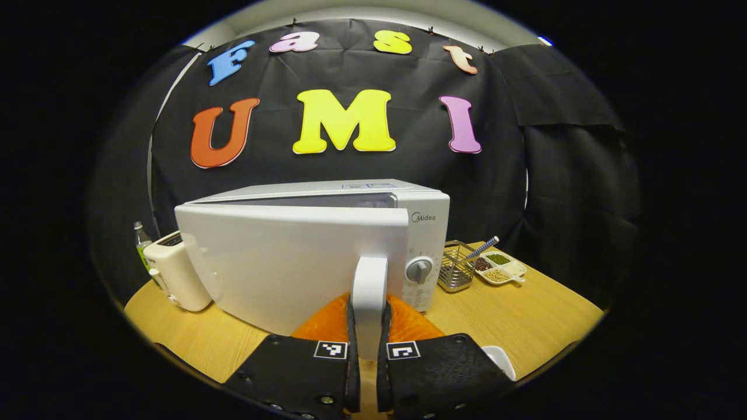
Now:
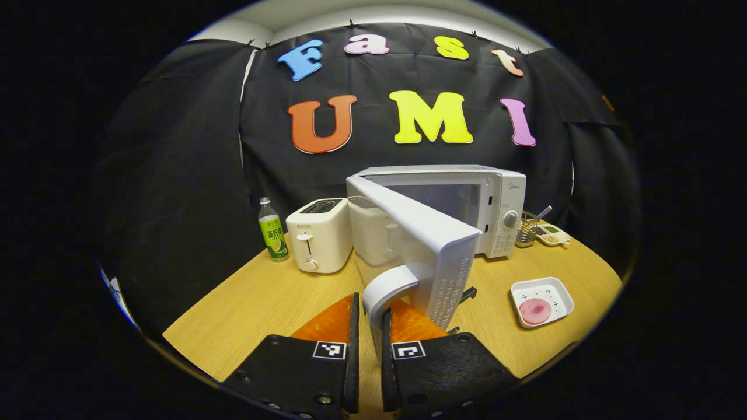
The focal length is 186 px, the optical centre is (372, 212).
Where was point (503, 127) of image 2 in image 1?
[439, 130]
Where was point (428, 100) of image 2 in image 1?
[344, 100]
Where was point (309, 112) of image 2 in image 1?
[210, 120]
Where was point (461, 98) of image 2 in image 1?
[387, 96]
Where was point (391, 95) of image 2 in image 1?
[299, 96]
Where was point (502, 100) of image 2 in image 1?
[441, 98]
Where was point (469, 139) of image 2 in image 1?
[390, 145]
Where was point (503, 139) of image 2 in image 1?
[438, 145]
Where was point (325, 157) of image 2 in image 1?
[218, 172]
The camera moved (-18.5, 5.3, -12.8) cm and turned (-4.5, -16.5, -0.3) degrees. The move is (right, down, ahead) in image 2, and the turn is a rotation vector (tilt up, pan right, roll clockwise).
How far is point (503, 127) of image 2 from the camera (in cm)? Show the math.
Same point in image 1: (439, 130)
Lens distortion: too large to triangulate
Estimated depth: about 59.2 cm
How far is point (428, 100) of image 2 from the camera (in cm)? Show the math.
Same point in image 1: (344, 100)
Lens distortion: too large to triangulate
Estimated depth: about 62.3 cm
